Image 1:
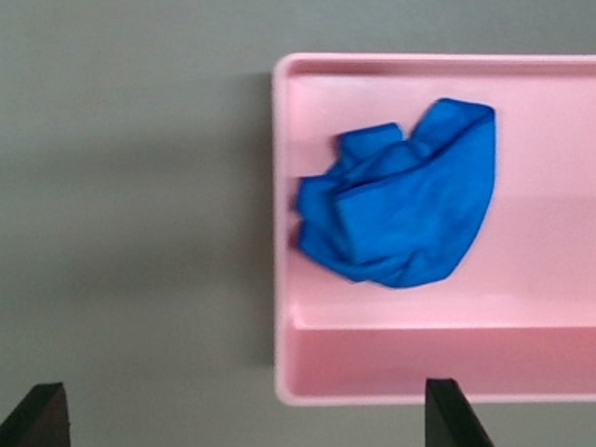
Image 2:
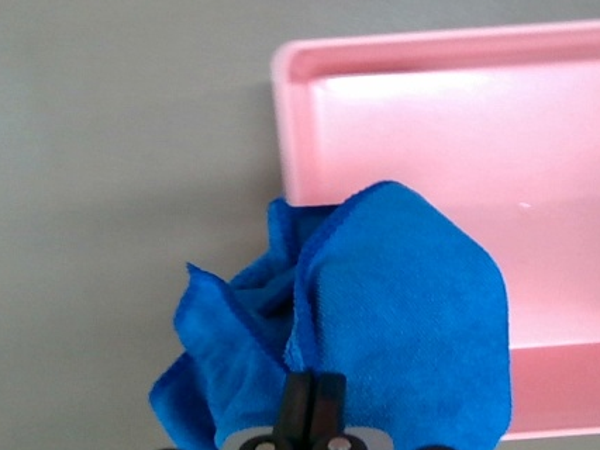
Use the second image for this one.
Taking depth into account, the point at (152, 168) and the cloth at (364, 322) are 11.1 inches apart.
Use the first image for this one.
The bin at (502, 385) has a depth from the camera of 18.0 inches.
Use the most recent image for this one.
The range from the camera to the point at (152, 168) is 15.9 inches.
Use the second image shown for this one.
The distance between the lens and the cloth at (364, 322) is 6.2 inches.
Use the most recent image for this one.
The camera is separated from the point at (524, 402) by 13.8 inches.
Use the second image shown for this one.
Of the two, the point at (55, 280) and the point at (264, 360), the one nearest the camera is the point at (264, 360).
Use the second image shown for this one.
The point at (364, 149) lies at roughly 15.0 inches from the camera.
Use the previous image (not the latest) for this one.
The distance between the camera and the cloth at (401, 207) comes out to 18.2 inches.
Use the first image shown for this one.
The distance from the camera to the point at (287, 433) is 21.9 inches.
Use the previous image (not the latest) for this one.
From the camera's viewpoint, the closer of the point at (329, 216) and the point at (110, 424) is the point at (329, 216).
